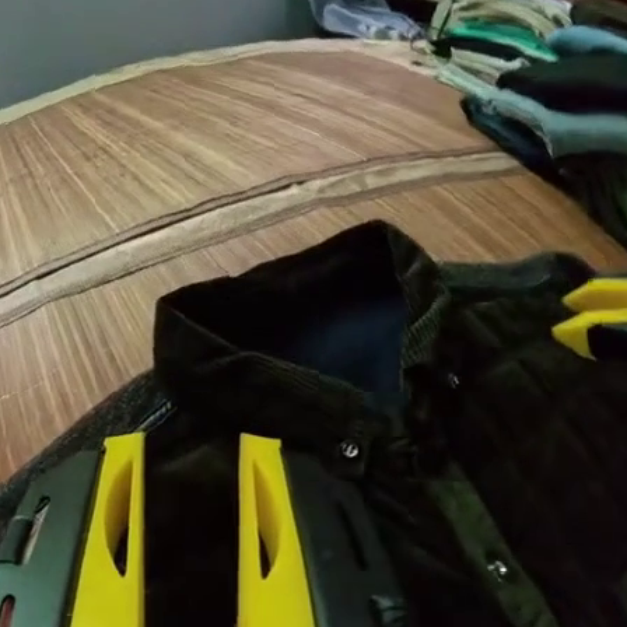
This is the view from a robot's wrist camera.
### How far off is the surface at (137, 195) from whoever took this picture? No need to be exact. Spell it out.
Thirty-six centimetres

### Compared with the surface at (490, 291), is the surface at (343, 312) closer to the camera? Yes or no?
Yes

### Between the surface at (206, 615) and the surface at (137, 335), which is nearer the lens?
The surface at (206, 615)

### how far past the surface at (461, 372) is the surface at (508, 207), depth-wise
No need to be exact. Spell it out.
Twenty centimetres

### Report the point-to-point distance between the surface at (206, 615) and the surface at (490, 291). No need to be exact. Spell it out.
Twenty-eight centimetres

